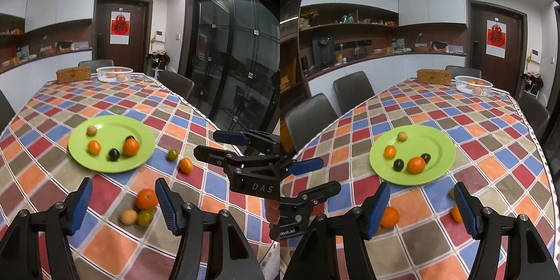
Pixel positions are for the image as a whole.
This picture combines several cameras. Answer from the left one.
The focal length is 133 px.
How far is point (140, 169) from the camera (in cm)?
28.9
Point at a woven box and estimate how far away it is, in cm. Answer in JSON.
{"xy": [73, 74], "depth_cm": 80.3}
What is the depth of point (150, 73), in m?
2.069
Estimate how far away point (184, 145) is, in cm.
35.9
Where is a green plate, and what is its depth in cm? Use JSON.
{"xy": [116, 129], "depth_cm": 39.0}
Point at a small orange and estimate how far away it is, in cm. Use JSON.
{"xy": [186, 165], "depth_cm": 27.5}
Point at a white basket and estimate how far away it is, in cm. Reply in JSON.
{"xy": [114, 74], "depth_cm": 77.6}
